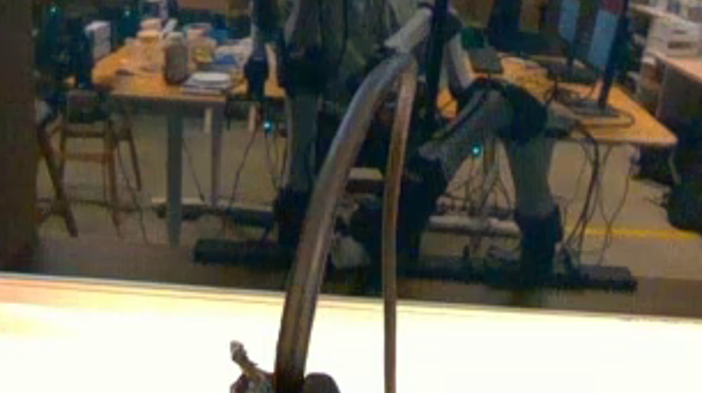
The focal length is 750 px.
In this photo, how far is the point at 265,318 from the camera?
2.068ft

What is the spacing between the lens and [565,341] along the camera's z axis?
2.132 feet

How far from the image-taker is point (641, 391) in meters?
0.650

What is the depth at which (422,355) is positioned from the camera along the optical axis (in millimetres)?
640

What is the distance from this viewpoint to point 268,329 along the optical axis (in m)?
0.639

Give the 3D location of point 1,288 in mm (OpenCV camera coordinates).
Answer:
(-303, 80, 632)

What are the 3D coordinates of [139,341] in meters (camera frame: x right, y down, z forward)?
(-0.180, 0.122, 0.629)

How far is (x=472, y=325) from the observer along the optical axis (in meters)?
0.655

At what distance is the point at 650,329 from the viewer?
664 mm

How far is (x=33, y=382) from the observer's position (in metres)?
0.642

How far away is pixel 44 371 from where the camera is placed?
2.095 feet

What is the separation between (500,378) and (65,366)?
0.369m

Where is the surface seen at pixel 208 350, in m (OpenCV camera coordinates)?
(-0.121, 0.129, 0.633)
